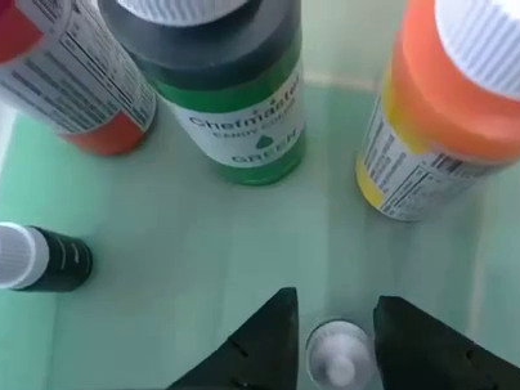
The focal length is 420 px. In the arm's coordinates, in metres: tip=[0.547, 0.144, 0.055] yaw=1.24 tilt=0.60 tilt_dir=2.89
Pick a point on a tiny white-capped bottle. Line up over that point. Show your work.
Tiny white-capped bottle: pixel (337, 354)
Where the gripper would land: (339, 313)
Error right in the picture ~ -0.001 m
Error up in the picture ~ -0.012 m
Picture right, in the arm's axes = (cos(yaw), sin(yaw)) = (cos(1.24), sin(1.24)) = (0.325, 0.946)
Picture up, in the arm's axes = (-sin(yaw), cos(yaw)) = (-0.946, 0.325)
Move = error right * picture right + error up * picture up = -0.001 * (0.325, 0.946) + (-0.012) * (-0.946, 0.325) = (0.011, -0.005) m
Goal = tip + move = (0.547, 0.144) + (0.011, -0.005) = (0.558, 0.139) m
Length of the move = sqrt(0.011**2 + (-0.005)**2) = 0.012 m
Lined up before moving (within 0.02 m)? 0.012 < 0.02, so yes
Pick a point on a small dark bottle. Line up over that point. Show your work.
Small dark bottle: pixel (17, 258)
Where the gripper would land: (339, 313)
Error right in the picture ~ -0.082 m
Error up in the picture ~ 0.012 m
Picture right, in the arm's axes = (cos(yaw), sin(yaw)) = (cos(1.24), sin(1.24)) = (0.325, 0.946)
Picture up, in the arm's axes = (-sin(yaw), cos(yaw)) = (-0.946, 0.325)
Move = error right * picture right + error up * picture up = -0.082 * (0.325, 0.946) + 0.012 * (-0.946, 0.325) = (-0.038, -0.074) m
Goal = tip + move = (0.547, 0.144) + (-0.038, -0.074) = (0.509, 0.070) m
Length of the move = sqrt((-0.038)**2 + (-0.074)**2) = 0.083 m
Lined up before moving (within 0.02 m)? 0.083 >= 0.02, so no
